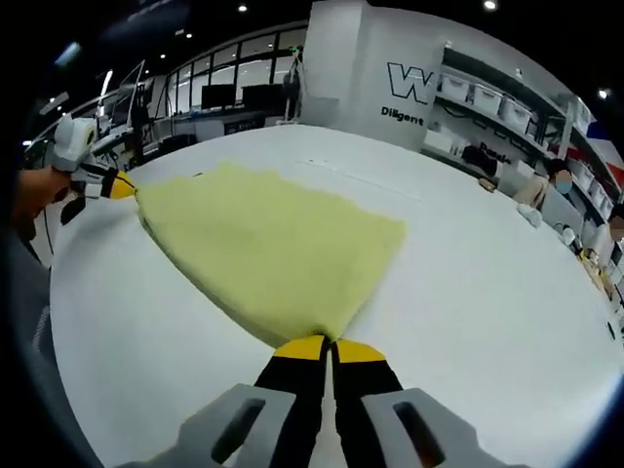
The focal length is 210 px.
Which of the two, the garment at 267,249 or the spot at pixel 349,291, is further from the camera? the garment at 267,249
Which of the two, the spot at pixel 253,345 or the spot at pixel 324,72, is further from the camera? the spot at pixel 324,72
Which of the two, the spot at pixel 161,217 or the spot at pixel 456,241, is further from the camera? the spot at pixel 456,241
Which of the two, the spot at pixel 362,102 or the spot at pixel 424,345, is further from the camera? the spot at pixel 362,102
